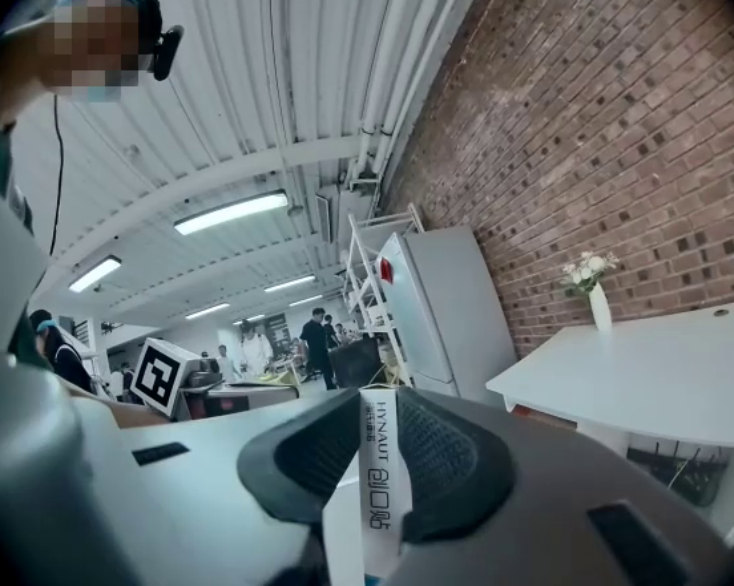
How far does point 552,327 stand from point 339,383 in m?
1.77

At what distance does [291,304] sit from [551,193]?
478.6 centimetres

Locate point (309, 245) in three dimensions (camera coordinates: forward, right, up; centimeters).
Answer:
(374.9, -111.0, 91.5)

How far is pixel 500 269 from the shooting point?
3.705 ft

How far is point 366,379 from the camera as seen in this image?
6.231 feet

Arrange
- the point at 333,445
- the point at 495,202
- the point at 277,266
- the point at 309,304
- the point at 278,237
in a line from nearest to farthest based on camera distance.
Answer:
the point at 333,445 < the point at 495,202 < the point at 278,237 < the point at 277,266 < the point at 309,304

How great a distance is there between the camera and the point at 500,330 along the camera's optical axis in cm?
108.9

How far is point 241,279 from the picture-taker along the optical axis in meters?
4.12

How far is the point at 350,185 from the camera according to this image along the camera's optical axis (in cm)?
216.8

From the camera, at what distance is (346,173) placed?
2.38 metres

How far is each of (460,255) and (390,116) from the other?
4.130 ft

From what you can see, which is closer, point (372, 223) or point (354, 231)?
point (354, 231)

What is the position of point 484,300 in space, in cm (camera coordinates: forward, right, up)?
(110.5, 71.2, -4.7)

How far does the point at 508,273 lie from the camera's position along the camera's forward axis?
107.5 cm

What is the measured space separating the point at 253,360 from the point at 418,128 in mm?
3496

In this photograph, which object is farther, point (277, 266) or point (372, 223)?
point (277, 266)

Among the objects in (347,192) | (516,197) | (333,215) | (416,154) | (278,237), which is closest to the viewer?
(516,197)

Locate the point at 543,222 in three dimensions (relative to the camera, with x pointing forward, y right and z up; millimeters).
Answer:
(768, 872, 358)

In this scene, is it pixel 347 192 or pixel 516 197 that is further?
pixel 347 192

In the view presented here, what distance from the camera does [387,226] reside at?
5.778 feet

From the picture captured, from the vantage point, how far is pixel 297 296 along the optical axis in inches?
182.19

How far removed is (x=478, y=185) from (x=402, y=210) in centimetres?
116.1

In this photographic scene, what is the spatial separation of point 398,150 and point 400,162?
128 mm
